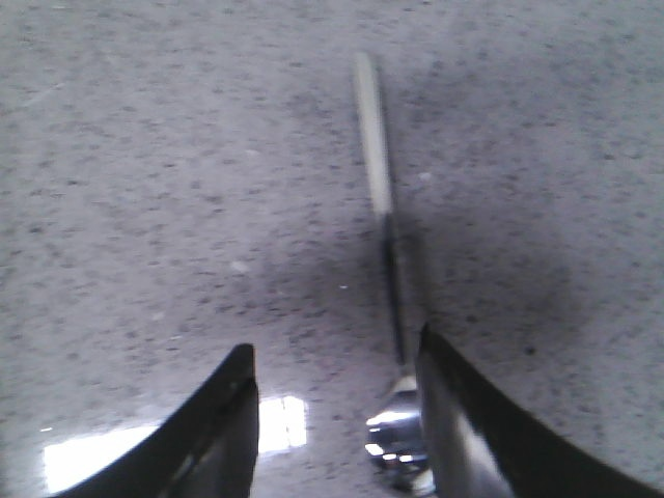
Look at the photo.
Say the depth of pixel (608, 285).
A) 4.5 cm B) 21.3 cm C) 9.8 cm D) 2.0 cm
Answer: B
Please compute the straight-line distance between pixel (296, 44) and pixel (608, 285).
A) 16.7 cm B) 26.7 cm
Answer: A
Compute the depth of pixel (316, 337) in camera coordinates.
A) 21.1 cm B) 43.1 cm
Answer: A
